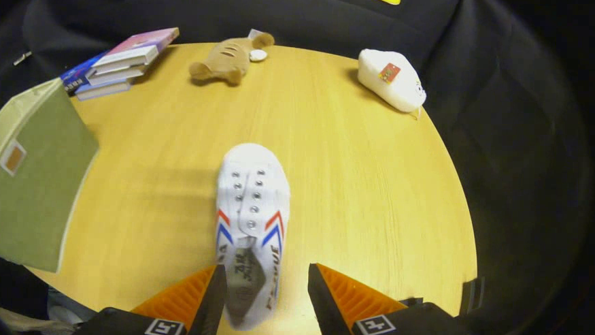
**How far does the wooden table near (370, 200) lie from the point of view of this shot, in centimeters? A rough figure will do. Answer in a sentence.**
The z-distance from the camera to the wooden table near (370, 200) is 29 centimeters.

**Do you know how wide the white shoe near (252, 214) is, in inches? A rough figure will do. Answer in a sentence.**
A grasp on the white shoe near (252, 214) requires a jaw opening of about 3 inches.

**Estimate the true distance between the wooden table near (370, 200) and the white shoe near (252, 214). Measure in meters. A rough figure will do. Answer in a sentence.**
Going straight from the wooden table near (370, 200) to the white shoe near (252, 214) covers 0.18 meters.

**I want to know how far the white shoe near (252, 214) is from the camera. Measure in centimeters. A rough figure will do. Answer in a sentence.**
From where the picture was taken, the white shoe near (252, 214) is about 22 centimeters away.

